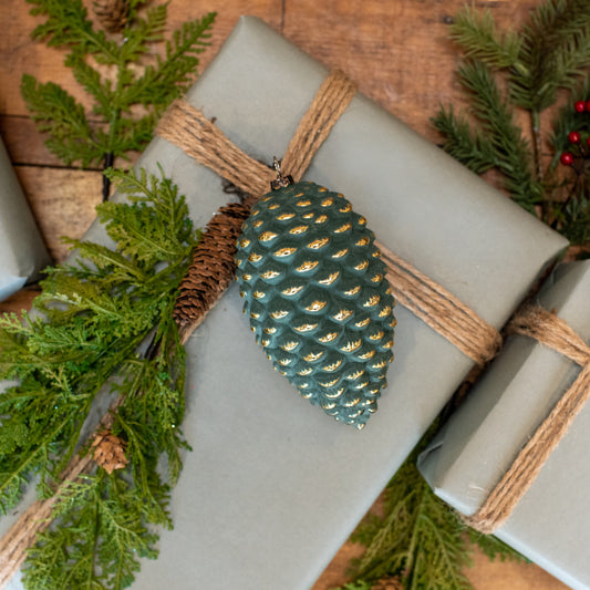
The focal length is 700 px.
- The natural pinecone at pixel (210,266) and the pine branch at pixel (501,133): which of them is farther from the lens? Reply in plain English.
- Of the natural pinecone at pixel (210,266) and the pine branch at pixel (501,133), the one farther from the camera is the pine branch.
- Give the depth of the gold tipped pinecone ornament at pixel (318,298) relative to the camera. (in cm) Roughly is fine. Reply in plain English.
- From where the picture was taken, the gold tipped pinecone ornament at pixel (318,298) is about 34 cm away.
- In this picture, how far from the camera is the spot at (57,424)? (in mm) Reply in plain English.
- Relative to the camera, the spot at (57,424) sits at a depth of 386 mm.
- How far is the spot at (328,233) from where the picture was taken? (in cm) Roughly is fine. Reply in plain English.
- From where the picture was taken, the spot at (328,233) is about 35 cm away.
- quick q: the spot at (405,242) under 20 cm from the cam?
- no
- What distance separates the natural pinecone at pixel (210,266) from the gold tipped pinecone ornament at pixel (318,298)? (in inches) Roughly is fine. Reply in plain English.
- As the crow flies, the natural pinecone at pixel (210,266) to the gold tipped pinecone ornament at pixel (318,298) is 3 in.
